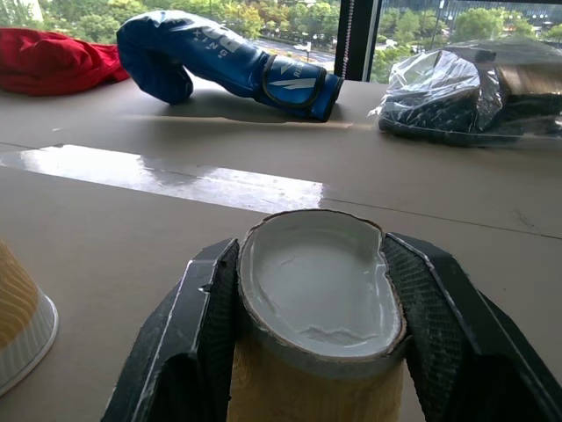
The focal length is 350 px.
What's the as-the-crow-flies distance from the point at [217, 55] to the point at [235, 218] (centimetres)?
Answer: 24.0 centimetres
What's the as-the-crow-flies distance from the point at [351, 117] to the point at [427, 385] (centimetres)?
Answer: 36.9 centimetres
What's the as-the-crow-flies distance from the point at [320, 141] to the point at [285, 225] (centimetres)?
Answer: 25.8 centimetres
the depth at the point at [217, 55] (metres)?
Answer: 0.391 metres
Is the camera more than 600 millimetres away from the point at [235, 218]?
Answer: no
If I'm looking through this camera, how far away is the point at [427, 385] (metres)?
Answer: 0.073 metres
